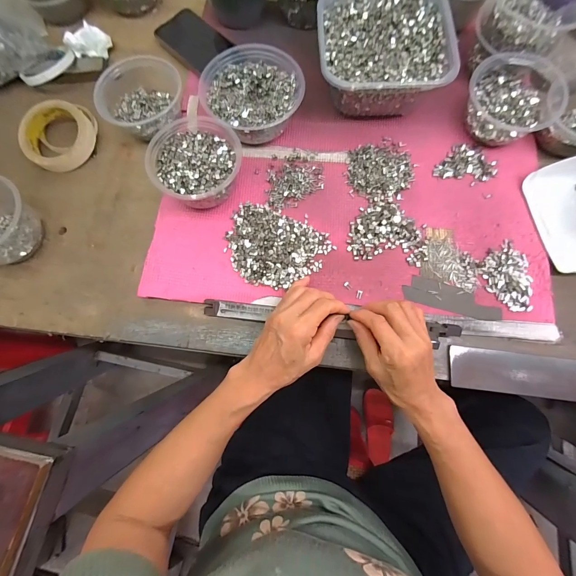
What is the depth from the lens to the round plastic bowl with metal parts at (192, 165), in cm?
39.5
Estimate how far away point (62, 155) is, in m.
0.419
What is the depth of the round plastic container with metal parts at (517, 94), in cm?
41.0
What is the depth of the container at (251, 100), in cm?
42.2
